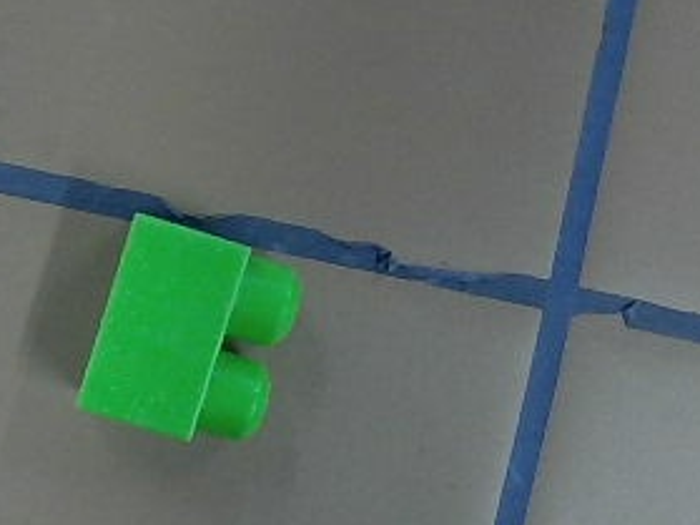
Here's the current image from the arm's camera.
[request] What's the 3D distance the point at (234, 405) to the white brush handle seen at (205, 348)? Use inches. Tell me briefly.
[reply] I can't find the white brush handle in this picture.
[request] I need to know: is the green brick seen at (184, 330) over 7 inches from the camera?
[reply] Yes.
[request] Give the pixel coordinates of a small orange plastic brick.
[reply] This photo doesn't show any small orange plastic brick.
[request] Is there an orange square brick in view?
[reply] No.
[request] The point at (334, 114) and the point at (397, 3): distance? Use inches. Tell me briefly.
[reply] Roughly 1.7 inches.
